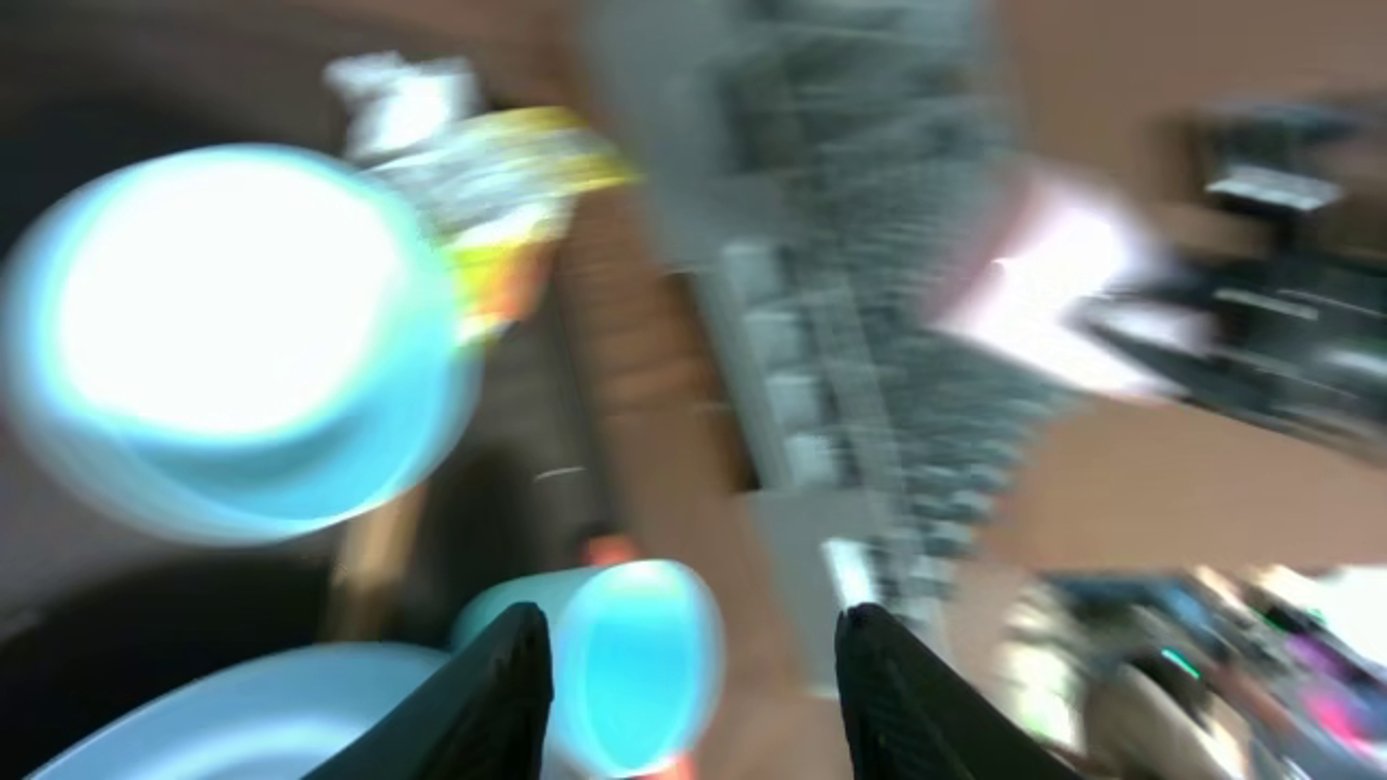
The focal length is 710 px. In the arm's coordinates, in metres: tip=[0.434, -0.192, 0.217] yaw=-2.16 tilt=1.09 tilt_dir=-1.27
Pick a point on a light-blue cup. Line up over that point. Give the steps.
Light-blue cup: at (213, 486)
Going straight down, the gripper lands at: (181, 618)
Error right in the image: about -0.005 m (measured in the arm's xy plane; from this camera angle, the point appears right of the landing spot)
Error up in the image: about 0.040 m
Image right, in the arm's axes = (cos(yaw), sin(yaw)) = (cos(-2.16), sin(-2.16)) = (-0.556, -0.831)
Image up, in the arm's axes = (-sin(yaw), cos(yaw)) = (0.831, -0.556)
Move = error right * image right + error up * image up = -0.005 * (-0.556, -0.831) + 0.040 * (0.831, -0.556) = (0.036, -0.018) m
New position = tip + move = (0.434, -0.192) + (0.036, -0.018) = (0.470, -0.210) m
Length of the move = sqrt(0.036^2 + (-0.018)^2) = 0.040 m
Lined up before moving (within 0.02 m)? 0.040 >= 0.02, so no
